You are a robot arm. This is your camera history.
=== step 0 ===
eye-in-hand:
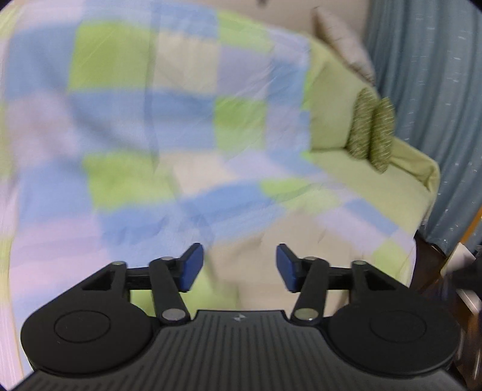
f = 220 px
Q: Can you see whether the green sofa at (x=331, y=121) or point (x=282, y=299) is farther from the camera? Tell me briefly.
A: The green sofa at (x=331, y=121) is deeper.
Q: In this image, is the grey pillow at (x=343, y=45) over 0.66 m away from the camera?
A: yes
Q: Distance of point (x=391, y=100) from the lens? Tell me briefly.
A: 1.254 m or so.
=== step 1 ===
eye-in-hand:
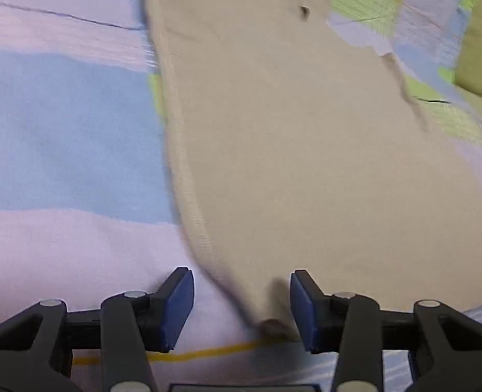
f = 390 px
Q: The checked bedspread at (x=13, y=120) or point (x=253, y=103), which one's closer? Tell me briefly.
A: I'd say the checked bedspread at (x=13, y=120).
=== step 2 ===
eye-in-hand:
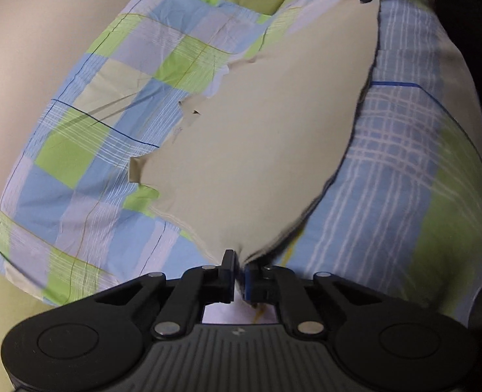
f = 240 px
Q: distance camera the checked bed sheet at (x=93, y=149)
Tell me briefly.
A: I'd estimate 0.505 m.
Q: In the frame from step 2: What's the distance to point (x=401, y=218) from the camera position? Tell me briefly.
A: That's 0.116 m.
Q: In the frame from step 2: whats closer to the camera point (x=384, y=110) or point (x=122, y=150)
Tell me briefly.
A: Closer: point (x=384, y=110)
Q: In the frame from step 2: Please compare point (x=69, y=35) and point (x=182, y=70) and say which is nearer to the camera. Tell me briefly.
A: Point (x=182, y=70) is closer to the camera.
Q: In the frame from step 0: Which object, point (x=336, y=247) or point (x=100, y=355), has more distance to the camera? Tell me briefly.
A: It's point (x=336, y=247).
